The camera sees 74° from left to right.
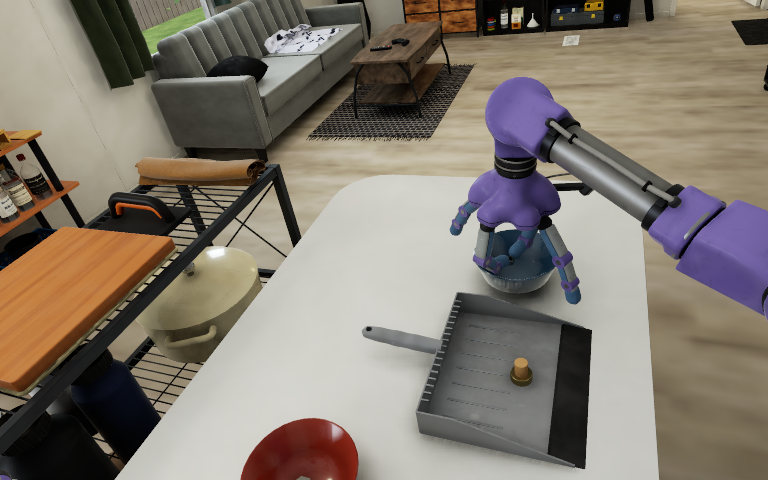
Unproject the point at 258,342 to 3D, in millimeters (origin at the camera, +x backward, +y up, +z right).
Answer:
(-909, -182, -223)

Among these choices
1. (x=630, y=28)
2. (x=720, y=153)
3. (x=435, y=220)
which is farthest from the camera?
(x=630, y=28)

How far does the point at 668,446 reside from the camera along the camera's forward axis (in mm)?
1577

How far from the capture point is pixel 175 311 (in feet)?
3.423

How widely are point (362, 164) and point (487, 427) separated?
9.436ft

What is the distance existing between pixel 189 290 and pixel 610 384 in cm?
82.3

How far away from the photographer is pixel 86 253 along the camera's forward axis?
0.900 metres

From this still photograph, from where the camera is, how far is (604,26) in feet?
16.590

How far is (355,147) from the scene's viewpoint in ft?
12.126

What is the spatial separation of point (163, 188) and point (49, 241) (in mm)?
2858

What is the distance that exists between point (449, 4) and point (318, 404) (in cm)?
540.4

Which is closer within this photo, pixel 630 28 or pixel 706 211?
pixel 706 211

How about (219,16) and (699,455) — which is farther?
(219,16)

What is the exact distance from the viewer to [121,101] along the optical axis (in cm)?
347.0

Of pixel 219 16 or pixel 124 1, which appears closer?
pixel 124 1

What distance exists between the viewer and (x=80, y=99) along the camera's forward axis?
10.461ft

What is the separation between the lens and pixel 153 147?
3757mm

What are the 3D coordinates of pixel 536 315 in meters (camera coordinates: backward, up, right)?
(-0.835, -0.123, 0.248)

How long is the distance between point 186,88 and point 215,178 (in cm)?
276.4

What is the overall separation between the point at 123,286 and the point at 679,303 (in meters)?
2.013

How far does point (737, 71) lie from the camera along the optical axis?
3.753 meters

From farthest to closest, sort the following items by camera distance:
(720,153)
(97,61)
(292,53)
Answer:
(292,53) > (97,61) > (720,153)

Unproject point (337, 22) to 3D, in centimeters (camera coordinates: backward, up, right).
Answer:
(-492.1, 208.9, -44.7)
